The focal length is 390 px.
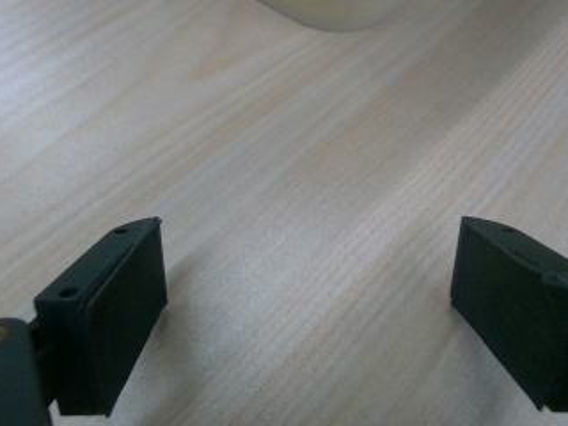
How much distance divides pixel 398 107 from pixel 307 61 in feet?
0.129

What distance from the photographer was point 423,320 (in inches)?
4.13

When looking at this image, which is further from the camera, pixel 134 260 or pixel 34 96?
pixel 34 96

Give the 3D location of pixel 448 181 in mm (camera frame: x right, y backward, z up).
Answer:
(53, -126, 10)

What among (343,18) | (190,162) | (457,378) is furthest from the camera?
(343,18)

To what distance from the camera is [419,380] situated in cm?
9.8

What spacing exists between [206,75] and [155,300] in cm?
9.2

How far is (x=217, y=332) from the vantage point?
0.101 m

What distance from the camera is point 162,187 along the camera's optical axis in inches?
4.77

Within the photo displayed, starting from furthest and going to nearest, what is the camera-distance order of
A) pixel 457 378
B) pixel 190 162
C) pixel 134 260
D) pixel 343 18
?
pixel 343 18, pixel 190 162, pixel 457 378, pixel 134 260

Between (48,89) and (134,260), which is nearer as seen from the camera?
(134,260)

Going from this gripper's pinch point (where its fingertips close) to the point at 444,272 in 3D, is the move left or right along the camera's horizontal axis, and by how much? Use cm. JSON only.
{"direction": "right", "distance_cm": 3.7}

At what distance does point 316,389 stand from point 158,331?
44mm

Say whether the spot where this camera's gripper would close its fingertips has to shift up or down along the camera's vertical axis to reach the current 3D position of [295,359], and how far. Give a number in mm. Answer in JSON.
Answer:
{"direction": "down", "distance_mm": 31}

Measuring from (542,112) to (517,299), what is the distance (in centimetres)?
10.2

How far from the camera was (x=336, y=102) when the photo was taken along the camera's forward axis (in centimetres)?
14.0

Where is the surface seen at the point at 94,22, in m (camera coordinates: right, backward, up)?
(-0.078, -0.156, 0.079)

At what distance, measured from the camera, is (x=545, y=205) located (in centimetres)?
12.3

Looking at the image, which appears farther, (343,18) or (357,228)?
(343,18)

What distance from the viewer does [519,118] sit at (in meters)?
0.140

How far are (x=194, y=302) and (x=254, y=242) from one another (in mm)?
24

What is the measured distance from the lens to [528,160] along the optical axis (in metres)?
0.131

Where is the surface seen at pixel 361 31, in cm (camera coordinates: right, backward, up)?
(3.2, -15.7, 7.5)

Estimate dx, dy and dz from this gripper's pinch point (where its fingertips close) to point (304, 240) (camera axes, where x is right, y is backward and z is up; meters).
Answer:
(-0.003, -0.002, -0.002)

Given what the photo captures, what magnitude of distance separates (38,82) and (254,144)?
86 millimetres

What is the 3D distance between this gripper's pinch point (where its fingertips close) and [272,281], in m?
0.018

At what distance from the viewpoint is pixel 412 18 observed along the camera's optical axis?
16.2 centimetres
